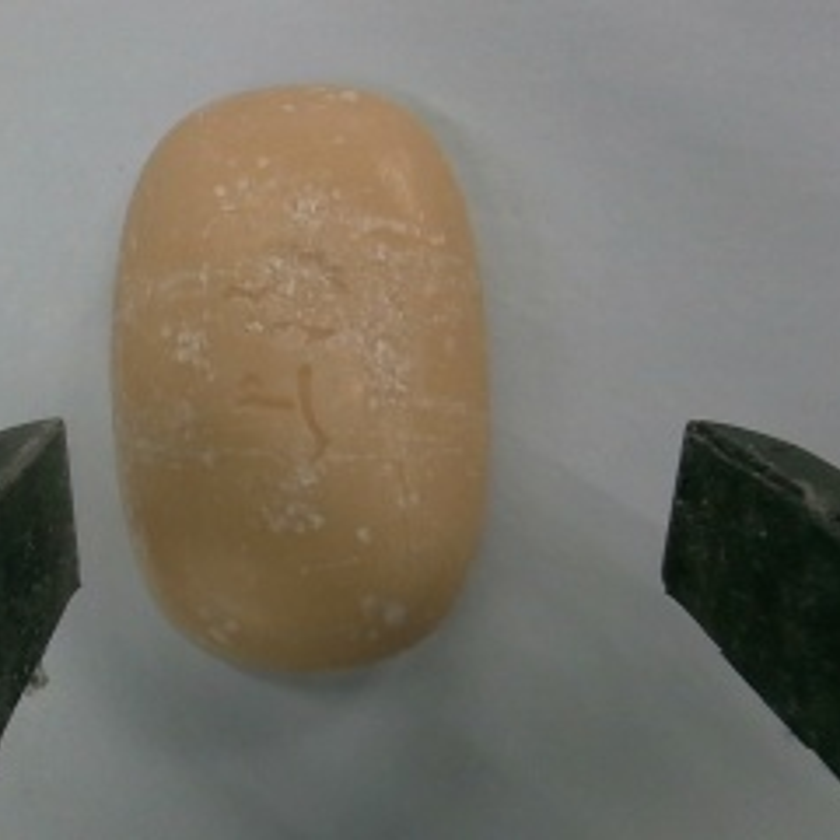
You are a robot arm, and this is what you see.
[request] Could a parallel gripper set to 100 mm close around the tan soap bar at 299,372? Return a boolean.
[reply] True
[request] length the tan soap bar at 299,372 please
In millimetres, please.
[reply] 86
